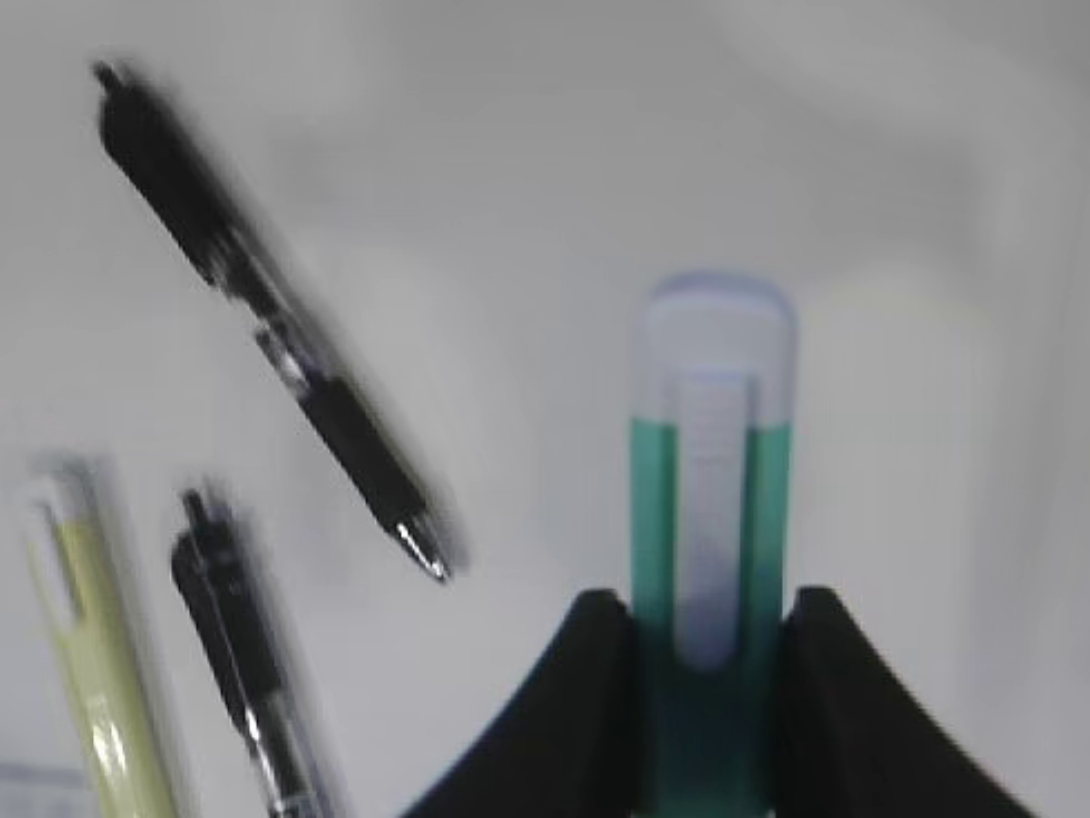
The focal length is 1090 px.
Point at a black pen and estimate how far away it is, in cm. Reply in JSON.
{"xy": [148, 143], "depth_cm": 26.5}
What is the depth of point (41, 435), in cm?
27.8
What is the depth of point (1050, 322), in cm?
25.0
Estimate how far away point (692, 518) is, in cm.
9.9
